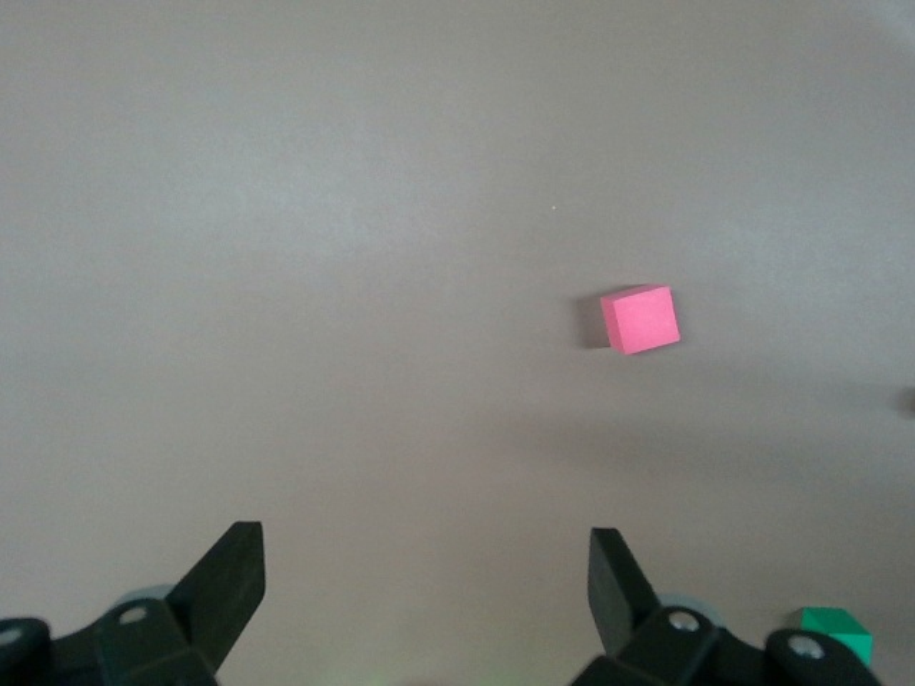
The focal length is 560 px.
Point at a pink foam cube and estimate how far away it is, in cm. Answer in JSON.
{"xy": [639, 315], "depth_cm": 57.3}
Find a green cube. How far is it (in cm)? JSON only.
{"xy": [834, 622], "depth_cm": 64.7}
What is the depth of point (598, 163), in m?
0.609
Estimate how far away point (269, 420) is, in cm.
66.3
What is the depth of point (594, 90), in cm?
59.8
